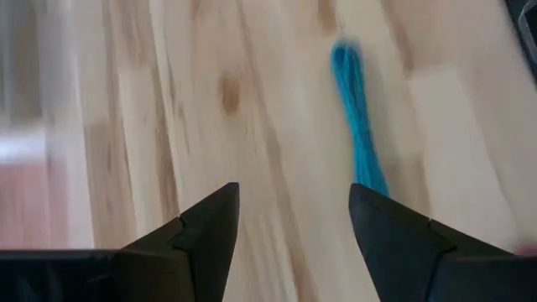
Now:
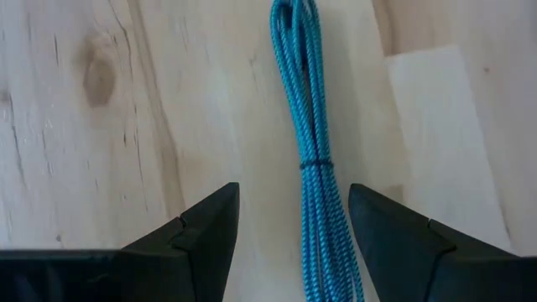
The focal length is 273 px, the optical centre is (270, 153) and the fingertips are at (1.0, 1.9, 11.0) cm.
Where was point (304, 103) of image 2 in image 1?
[354, 104]
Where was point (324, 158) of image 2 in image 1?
[366, 130]
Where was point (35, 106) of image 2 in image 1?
[196, 116]
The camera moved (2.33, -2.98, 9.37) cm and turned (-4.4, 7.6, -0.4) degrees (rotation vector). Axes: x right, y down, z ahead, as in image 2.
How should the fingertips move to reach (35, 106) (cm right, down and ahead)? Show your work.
Match in image 1: (196, 116)
Lens distortion: small
Corrected for the turn = (196, 116) rotated by (4.4, -7.6, 0.4) degrees = (154, 91)
Disparity in x = 154 − 35 = 119 px
Pixels from centre = 154 − 270 = -116 px
Depth = (focal length × move right − pixels from centre × move ahead) ÷ disparity = (273 × 2.33 − (-116) × 9.37) ÷ 119 = (636.09 − (-1086.92)) ÷ 119 = 1723.01 ÷ 119 = 14.5 cm
Right of the camera ≈ -12.7 cm
Down from the camera ≈ -2.6 cm
From the fingertips = (right, down, depth) − fingertips = (-12.7, -2.6, 14.5) − (1.0, 1.9, 11.0) = (-13.7, -4.5, 3.5) cm
Between the fingers? no
